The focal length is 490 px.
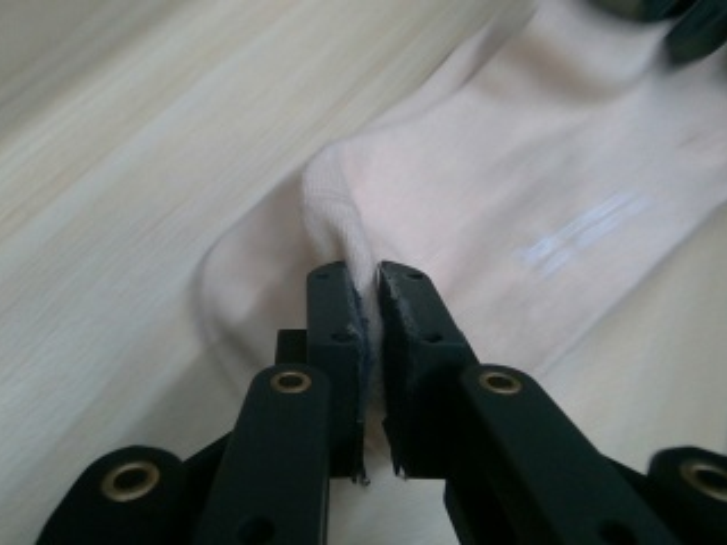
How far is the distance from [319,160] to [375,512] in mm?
92

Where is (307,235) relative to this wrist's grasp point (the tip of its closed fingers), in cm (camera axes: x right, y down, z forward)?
(-1.4, -1.7, 1.4)

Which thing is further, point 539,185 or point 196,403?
point 539,185

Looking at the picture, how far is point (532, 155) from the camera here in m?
0.166

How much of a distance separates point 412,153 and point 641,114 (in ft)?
0.289

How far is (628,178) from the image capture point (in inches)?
6.77

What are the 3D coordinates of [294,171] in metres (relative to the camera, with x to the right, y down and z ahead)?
(-0.021, -0.031, 0.149)

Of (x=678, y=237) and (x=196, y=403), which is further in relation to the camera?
(x=678, y=237)

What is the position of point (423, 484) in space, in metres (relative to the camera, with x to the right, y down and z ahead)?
(0.013, 0.047, 0.112)

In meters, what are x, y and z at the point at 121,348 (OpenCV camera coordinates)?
(-0.059, 0.018, 0.114)

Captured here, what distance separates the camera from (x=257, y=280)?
13.2cm

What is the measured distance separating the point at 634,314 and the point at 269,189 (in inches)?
4.77

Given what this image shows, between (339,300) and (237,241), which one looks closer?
(339,300)

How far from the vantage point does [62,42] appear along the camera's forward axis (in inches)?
5.63

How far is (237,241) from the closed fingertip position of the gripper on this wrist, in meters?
0.043

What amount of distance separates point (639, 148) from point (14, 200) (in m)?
0.196

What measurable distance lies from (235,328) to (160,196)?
4.4 cm

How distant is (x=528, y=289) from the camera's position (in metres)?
0.135

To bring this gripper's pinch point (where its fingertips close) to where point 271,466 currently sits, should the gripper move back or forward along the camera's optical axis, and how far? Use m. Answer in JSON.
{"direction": "back", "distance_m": 0.060}

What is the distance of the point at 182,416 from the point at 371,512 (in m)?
0.050

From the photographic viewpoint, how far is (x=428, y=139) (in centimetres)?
16.0

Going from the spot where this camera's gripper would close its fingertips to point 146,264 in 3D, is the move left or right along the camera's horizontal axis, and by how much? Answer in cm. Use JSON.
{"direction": "left", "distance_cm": 5.6}

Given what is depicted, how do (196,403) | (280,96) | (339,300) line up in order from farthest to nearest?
1. (280,96)
2. (196,403)
3. (339,300)

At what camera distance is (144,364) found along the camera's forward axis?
114 millimetres

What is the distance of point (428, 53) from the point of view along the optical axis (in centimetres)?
18.7

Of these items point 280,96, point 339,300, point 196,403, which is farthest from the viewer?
point 280,96

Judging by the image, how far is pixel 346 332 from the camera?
0.081m
